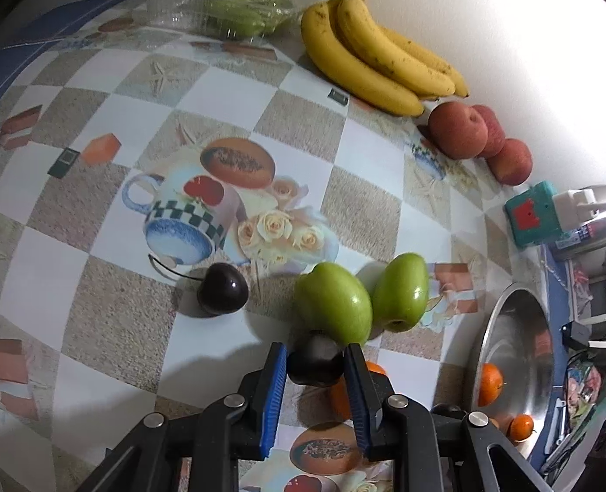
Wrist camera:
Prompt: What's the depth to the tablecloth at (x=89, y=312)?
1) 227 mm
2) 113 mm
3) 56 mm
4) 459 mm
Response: 2

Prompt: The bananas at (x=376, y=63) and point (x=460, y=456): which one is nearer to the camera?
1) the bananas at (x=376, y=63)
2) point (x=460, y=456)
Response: 2

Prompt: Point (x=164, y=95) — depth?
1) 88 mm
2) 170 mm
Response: 2

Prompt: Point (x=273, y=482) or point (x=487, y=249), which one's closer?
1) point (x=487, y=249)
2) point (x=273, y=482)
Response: 2

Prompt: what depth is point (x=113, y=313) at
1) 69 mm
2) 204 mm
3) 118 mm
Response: 3

